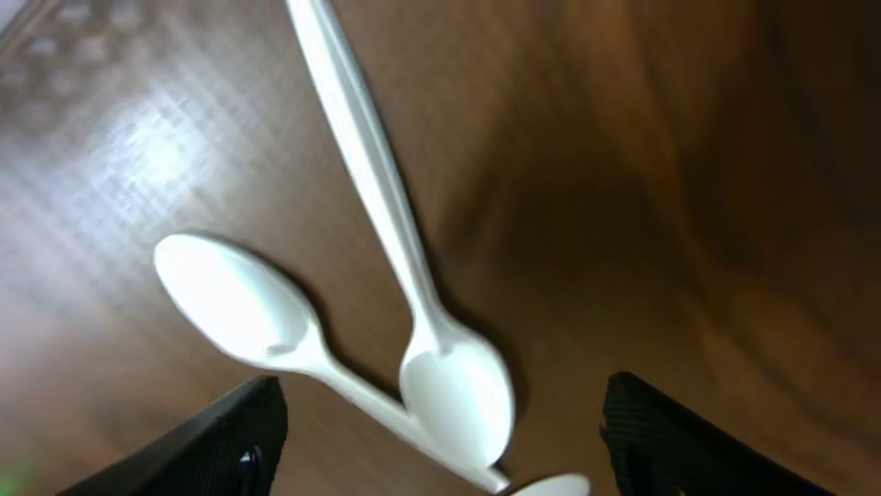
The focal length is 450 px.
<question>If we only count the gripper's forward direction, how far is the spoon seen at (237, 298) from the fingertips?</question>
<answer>Looks like 5.9 centimeters.</answer>
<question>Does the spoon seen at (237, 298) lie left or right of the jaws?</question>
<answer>Looks like left.</answer>
